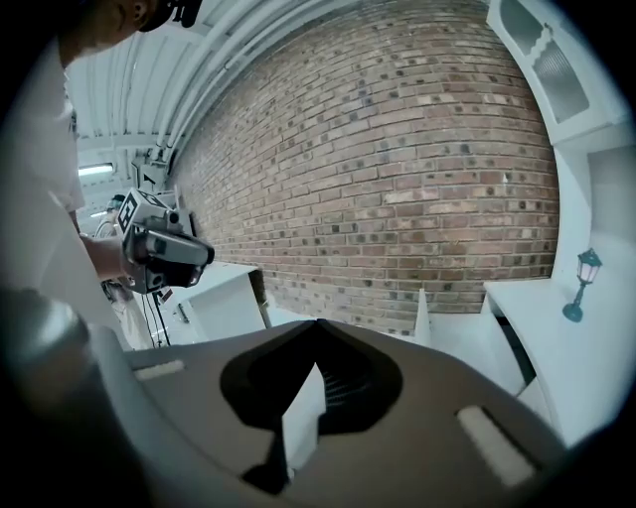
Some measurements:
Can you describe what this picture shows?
A wide-angle view from a gripper shows a brick wall with white furniture in front of it, a small lamp-post ornament on the right, and a person holding a device on the left.
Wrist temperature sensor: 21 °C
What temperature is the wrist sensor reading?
The wrist sensor is reading 21 °C.
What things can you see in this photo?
There is a brick wall, white furniture, a small lamp-post ornament, a person holding a dark device, and part of a gripper.
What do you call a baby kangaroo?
A baby kangaroo is called a joey.
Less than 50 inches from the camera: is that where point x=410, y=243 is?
yes
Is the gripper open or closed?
It's hard to tell.
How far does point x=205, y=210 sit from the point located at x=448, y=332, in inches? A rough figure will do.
Estimated: 90 inches.
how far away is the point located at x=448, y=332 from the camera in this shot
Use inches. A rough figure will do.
The depth is 18 inches.
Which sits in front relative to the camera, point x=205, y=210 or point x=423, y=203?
Closer: point x=423, y=203
